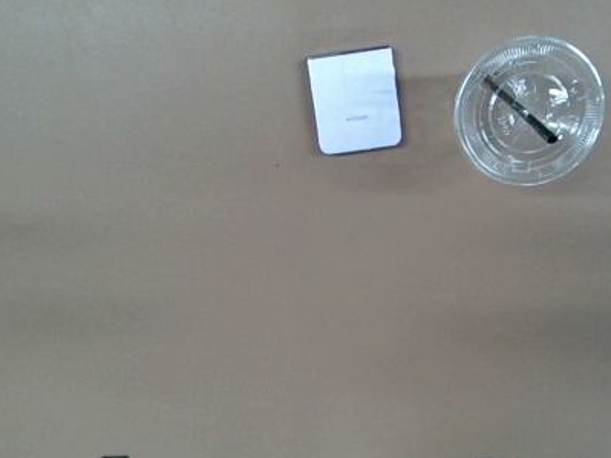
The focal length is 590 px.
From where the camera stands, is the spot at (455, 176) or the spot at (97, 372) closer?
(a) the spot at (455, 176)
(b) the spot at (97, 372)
a
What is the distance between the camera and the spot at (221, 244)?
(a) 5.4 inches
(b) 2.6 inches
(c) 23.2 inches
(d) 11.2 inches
c
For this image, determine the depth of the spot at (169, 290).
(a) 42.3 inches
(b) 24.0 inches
b
